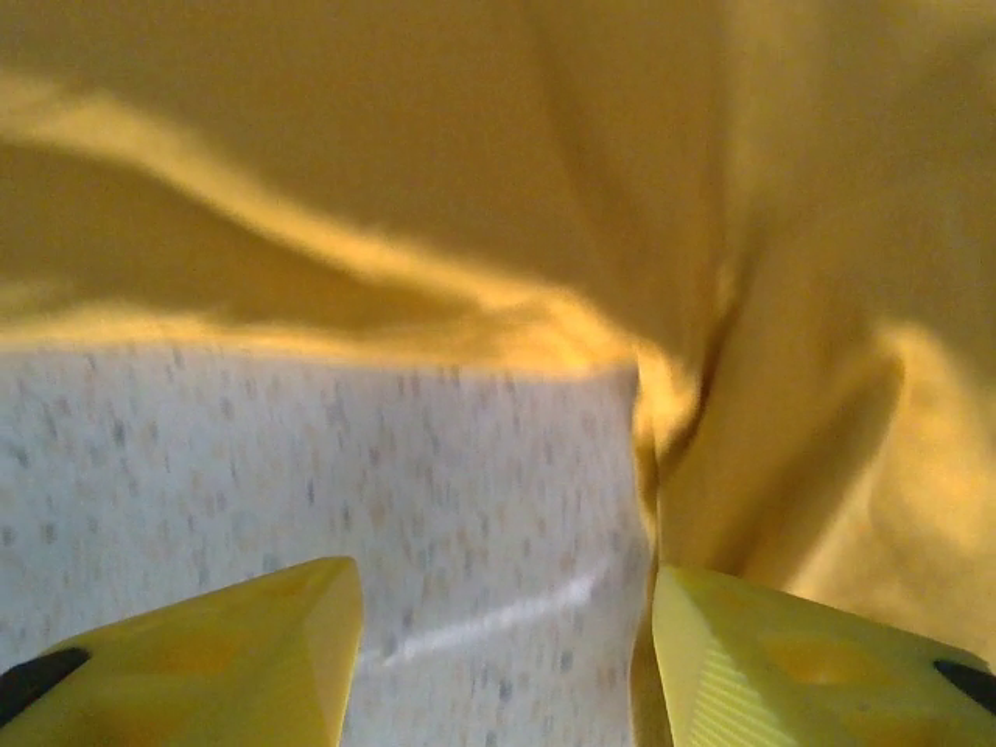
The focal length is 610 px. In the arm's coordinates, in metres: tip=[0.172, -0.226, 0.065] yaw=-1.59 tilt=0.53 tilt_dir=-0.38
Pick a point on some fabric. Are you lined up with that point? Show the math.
Fabric: pixel (735, 195)
Spot straight below the gripper: (461, 519)
Error right in the image ≈ 0.067 m
Error up in the image ≈ 0.079 m
Image right, in the arm's axes = (cos(yaw), sin(yaw)) = (cos(-1.59), sin(-1.59)) = (-0.019, -1.000)
Image up, in the arm's axes = (-sin(yaw), cos(yaw)) = (1.000, -0.019)
Move = error right × image right + error up × image up = 0.067 × (-0.019, -1.000) + 0.079 × (1.000, -0.019) = (0.078, -0.069) m
Target = tip + move = (0.172, -0.226) + (0.078, -0.069) = (0.250, -0.295) m
Length of the move = √(0.078² + (-0.069)²) = 0.104 m
Lined up (within 0.02 m)? 0.104 ≥ 0.02, so no
